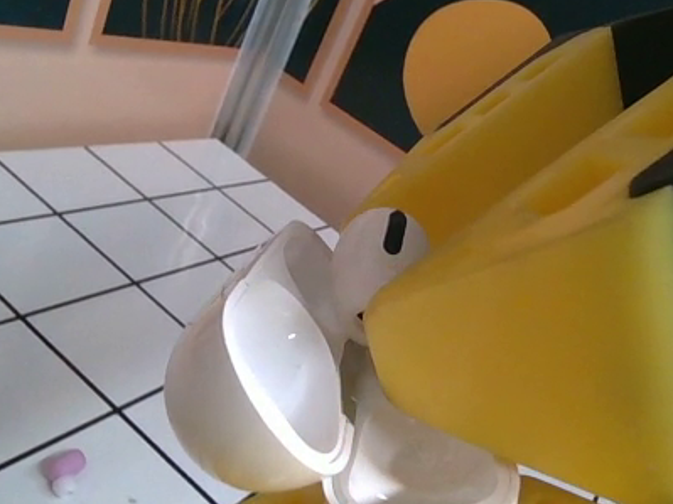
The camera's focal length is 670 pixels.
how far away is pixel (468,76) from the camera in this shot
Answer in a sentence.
I'd say 74.4 centimetres.
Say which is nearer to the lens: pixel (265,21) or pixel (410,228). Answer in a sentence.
Pixel (410,228) is closest.
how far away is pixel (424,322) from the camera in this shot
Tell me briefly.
Maybe 7.4 centimetres.
